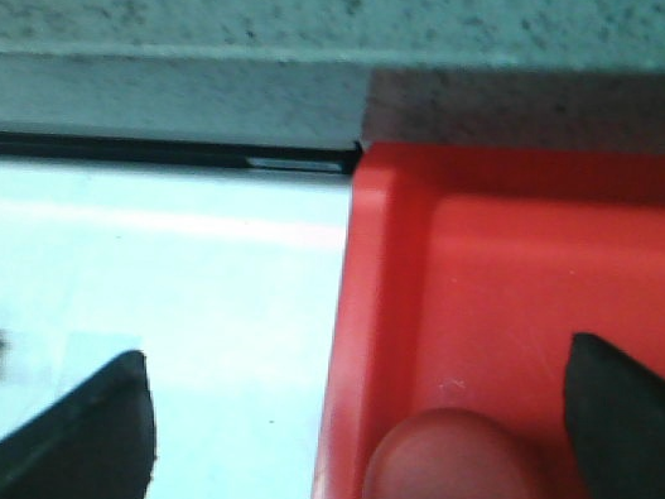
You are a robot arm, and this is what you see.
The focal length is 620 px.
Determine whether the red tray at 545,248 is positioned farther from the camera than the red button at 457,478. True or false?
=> True.
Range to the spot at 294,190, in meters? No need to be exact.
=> 0.25
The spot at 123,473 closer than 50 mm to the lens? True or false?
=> False.
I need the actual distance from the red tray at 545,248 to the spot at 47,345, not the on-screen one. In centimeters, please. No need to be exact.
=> 19
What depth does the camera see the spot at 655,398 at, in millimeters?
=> 87
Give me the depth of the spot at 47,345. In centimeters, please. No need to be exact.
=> 25
